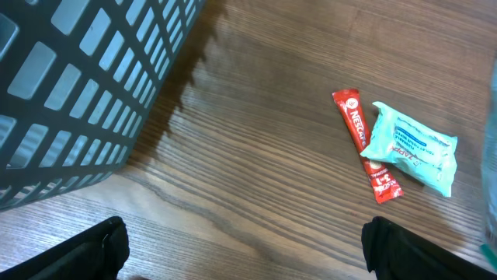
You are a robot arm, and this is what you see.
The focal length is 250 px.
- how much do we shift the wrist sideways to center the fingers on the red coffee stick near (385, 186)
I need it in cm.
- 17.4 cm to the right.
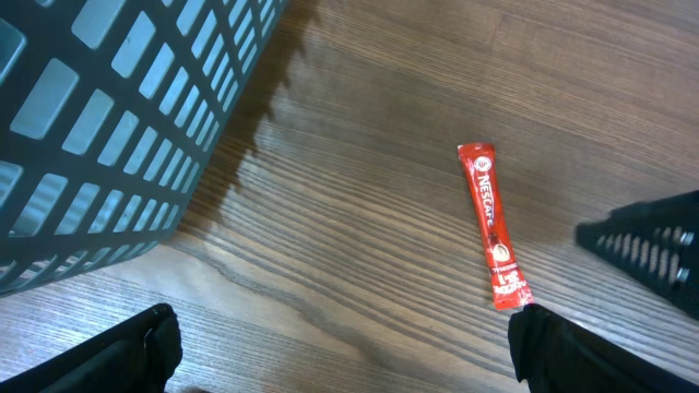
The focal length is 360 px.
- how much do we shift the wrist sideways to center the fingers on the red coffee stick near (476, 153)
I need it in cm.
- 11.8 cm to the right.
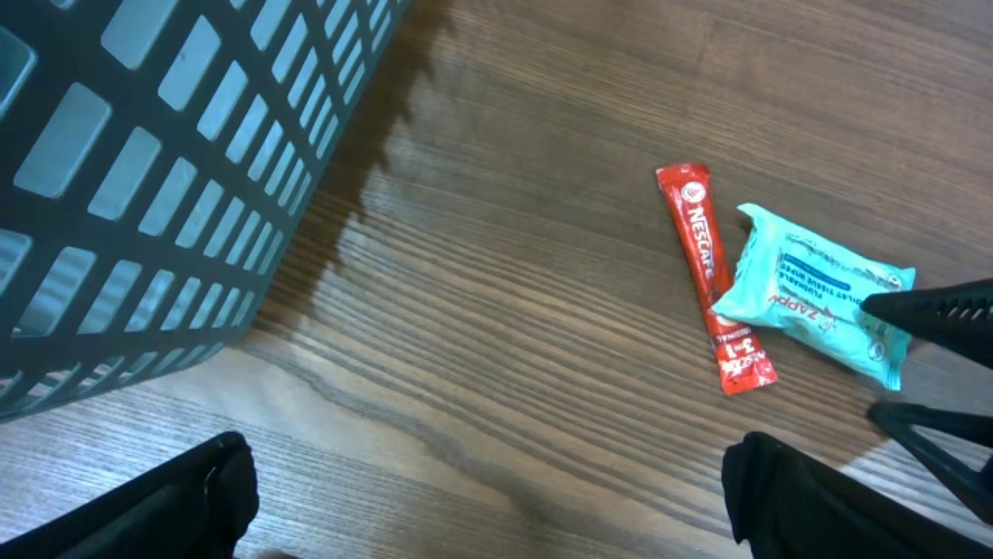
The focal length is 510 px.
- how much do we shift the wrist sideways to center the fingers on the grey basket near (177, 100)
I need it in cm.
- 9.5 cm to the left.
